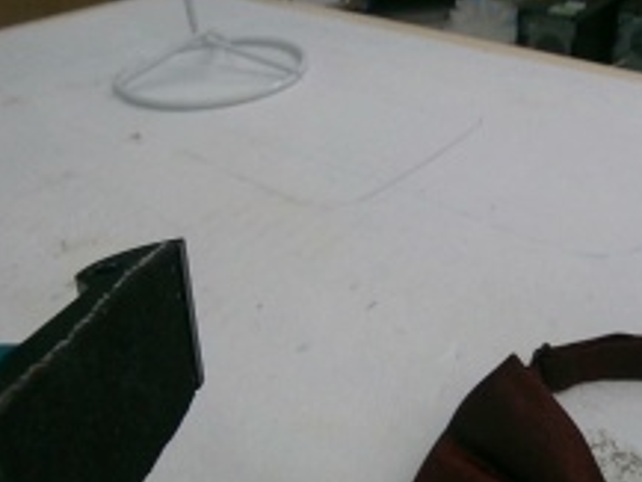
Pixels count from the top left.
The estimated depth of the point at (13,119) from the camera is 458 mm.
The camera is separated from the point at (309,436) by 208 mm.
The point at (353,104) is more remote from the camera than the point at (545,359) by 219 mm.
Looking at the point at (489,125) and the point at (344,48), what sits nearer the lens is the point at (489,125).
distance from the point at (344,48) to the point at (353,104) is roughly 115 mm
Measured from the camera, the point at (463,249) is 277 mm away.
